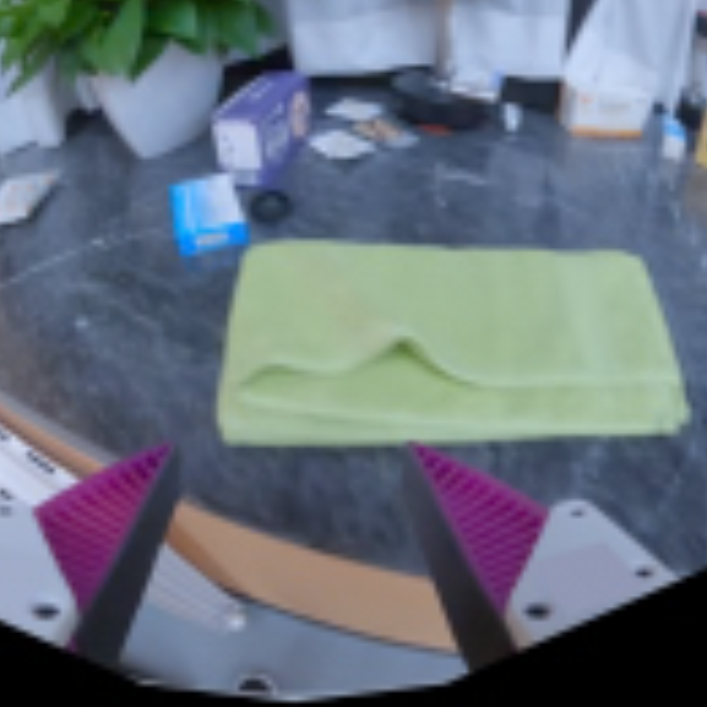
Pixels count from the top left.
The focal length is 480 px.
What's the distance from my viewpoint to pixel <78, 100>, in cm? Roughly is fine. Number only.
70

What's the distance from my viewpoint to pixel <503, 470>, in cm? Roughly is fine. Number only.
32

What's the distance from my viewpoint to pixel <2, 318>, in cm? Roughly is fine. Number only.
40

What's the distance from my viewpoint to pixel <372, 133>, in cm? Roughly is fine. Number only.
64

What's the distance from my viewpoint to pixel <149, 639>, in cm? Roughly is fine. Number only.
94

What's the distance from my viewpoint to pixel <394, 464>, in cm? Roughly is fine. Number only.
32

